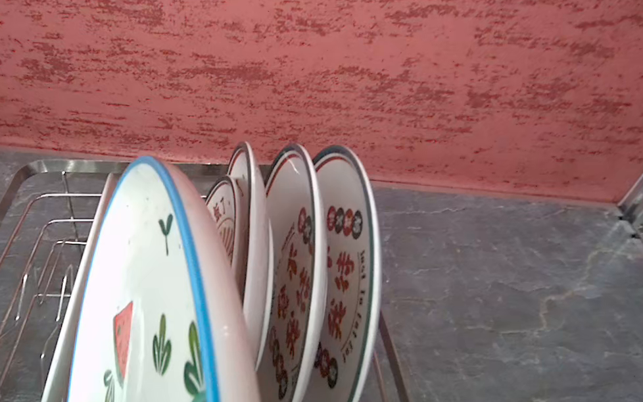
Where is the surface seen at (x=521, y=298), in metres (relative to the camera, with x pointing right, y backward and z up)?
(0.197, -0.505, -0.093)

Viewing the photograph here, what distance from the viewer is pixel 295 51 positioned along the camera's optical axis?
1.643 ft

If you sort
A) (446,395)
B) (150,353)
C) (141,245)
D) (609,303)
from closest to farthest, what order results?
(150,353)
(141,245)
(446,395)
(609,303)

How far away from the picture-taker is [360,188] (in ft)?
0.880

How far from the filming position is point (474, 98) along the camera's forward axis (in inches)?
21.87

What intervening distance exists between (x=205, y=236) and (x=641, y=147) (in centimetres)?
66.6

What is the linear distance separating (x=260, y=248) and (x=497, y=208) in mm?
438

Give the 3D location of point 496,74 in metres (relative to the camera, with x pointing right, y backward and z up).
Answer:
(0.189, -0.539, 0.134)

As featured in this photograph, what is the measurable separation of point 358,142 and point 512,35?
19.5 centimetres

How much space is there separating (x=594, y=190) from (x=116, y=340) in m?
0.648

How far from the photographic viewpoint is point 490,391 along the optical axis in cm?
42.5

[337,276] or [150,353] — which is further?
[337,276]

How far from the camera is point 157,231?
16.5cm

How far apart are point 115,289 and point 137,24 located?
366 millimetres

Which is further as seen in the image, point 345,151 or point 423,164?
point 423,164

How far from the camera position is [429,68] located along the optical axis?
0.526 m

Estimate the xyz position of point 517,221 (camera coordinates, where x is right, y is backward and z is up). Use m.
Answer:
(0.227, -0.589, -0.022)

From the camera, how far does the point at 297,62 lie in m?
0.511

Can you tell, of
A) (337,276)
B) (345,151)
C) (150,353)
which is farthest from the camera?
(345,151)

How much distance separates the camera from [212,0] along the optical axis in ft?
1.498

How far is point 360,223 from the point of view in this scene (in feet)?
0.850

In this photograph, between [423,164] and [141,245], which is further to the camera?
[423,164]

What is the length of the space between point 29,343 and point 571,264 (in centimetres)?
56.8
